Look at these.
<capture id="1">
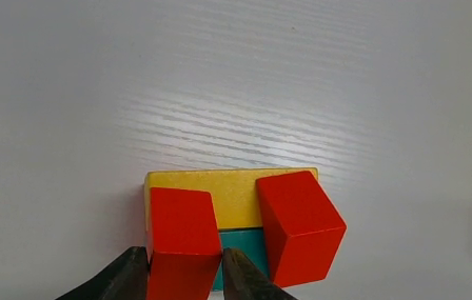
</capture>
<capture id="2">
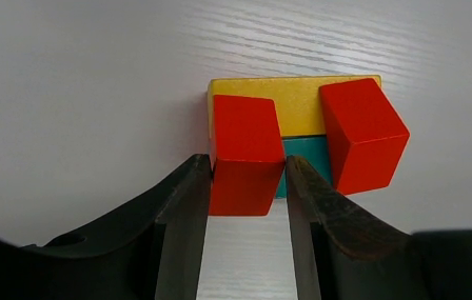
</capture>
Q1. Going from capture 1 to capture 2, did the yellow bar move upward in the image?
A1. yes

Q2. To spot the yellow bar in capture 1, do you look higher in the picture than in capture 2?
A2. no

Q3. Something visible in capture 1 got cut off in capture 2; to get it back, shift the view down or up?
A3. up

